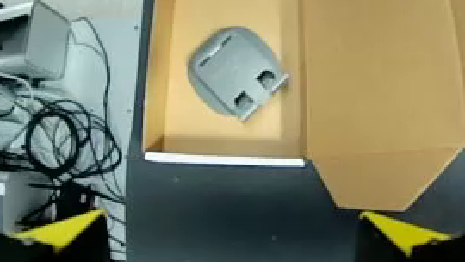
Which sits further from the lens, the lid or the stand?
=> The stand.
